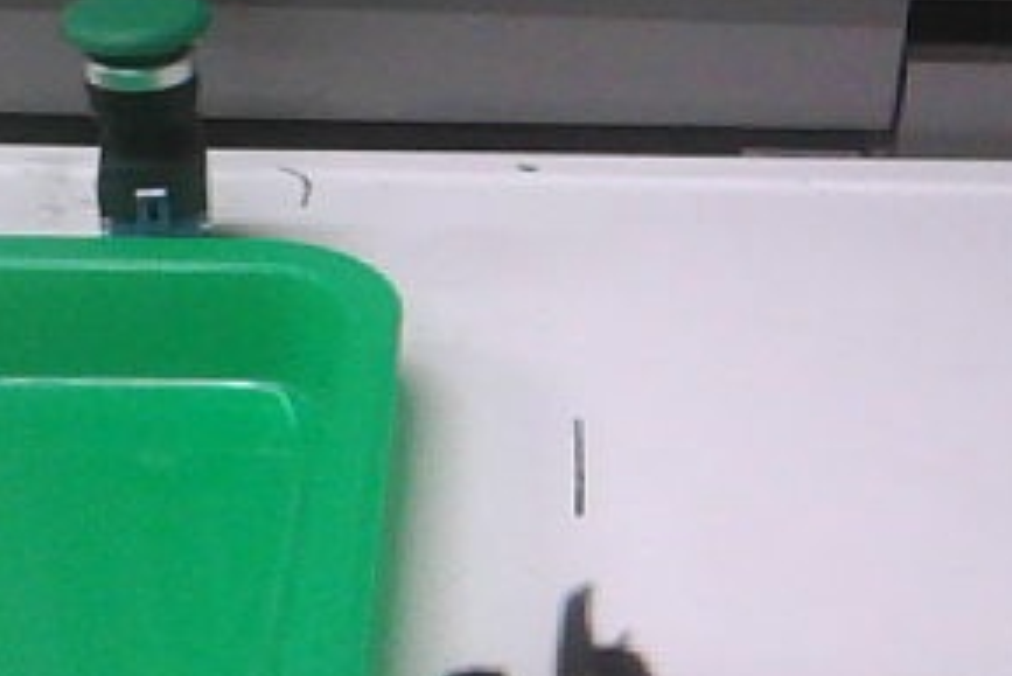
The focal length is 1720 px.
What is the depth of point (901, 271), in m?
0.488
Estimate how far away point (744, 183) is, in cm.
53.2
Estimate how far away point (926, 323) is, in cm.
46.2
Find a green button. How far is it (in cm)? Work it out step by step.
Position in the image: (120, 22)
Endpoints: (64, 26), (204, 26)
Apparent size = 204 - 64 = 140 px
Physical size: about 3.5 cm
Distance = focal length * physical size / apparent size = 1720 * 3.5 / 140 = 43.0 cm
